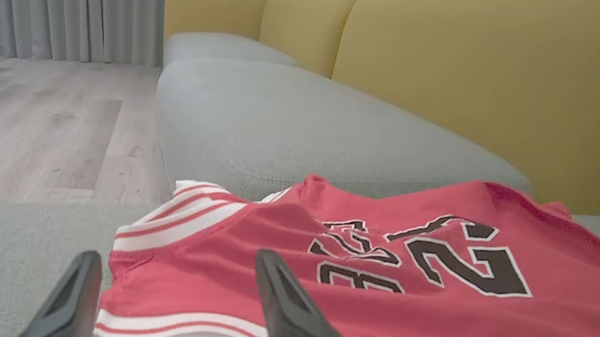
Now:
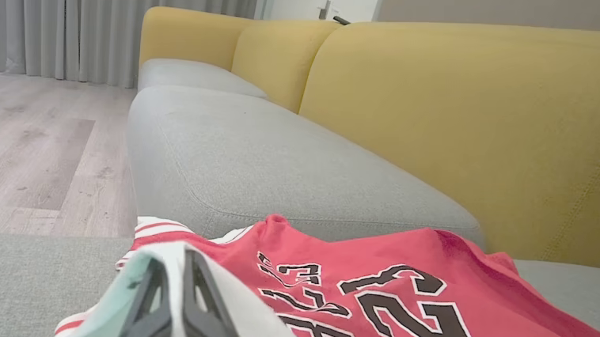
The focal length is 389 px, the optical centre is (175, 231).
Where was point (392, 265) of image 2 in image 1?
[440, 216]
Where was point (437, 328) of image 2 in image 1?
[488, 273]
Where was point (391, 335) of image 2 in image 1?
[440, 281]
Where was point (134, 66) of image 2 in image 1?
[158, 43]
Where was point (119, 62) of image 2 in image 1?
[143, 40]
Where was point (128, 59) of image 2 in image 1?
[152, 37]
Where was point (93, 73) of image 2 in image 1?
[117, 54]
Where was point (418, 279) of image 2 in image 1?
[468, 225]
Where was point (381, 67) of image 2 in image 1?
[419, 23]
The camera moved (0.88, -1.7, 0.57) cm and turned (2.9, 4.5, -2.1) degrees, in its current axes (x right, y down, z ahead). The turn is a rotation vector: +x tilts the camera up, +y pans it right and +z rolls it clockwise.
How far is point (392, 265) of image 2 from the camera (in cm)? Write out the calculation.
Match in image 1: (440, 216)
Lens distortion: small
Without the rotation = (440, 216) rotated by (-2.9, -4.5, 2.1) degrees = (397, 245)
Shift in y = 245 − 265 = -20 px
Pixels from centre = 245 − 231 = 14 px
Depth = (focal length × move down − pixels from centre × move ahead) ÷ shift = (389 × (-1.7) − 14 × 0.57) ÷ (-20) = (-661.3 − 7.98) ÷ (-20) = -669.28 ÷ (-20) = 33.5 cm
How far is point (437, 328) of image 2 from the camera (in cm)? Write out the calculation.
Match in image 1: (488, 273)
Lens distortion: too large to triangulate
Depth by eye ≈ 26.9 cm
